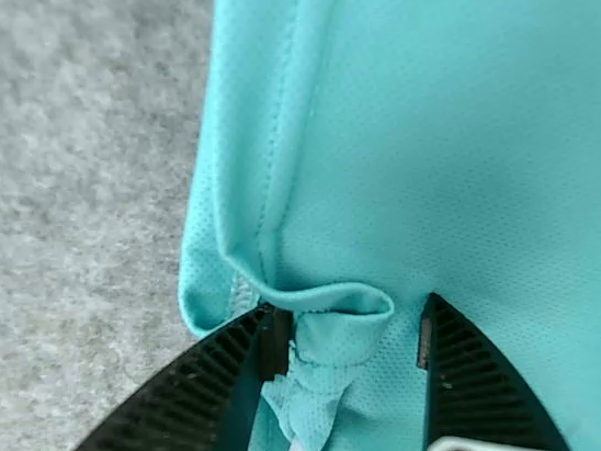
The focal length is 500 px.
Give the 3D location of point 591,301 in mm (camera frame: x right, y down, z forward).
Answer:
(68, 18, 117)

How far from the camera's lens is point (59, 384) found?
13.5cm

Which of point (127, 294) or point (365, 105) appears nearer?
point (365, 105)

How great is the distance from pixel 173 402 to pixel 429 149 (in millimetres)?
67

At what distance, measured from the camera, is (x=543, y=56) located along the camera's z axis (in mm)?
89

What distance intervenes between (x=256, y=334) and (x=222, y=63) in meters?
0.055

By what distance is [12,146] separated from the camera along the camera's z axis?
0.101 metres

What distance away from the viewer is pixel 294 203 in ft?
0.348

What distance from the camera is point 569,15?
0.085 m

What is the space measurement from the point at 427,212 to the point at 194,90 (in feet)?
0.175

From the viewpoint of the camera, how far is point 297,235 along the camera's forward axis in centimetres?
11.0

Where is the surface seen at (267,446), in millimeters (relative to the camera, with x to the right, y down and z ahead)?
(-10, 63, 142)

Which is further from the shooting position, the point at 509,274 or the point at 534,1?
the point at 509,274

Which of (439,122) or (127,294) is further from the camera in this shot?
(127,294)

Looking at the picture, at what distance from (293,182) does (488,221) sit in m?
0.043

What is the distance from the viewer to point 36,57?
0.092m

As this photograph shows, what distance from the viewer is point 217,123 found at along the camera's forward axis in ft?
0.301

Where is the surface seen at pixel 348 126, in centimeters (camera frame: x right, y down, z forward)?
(0.9, -1.9, 9.7)

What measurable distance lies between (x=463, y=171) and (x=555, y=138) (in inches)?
0.71

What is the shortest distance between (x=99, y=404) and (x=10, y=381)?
0.024 meters

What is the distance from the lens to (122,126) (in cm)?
9.8
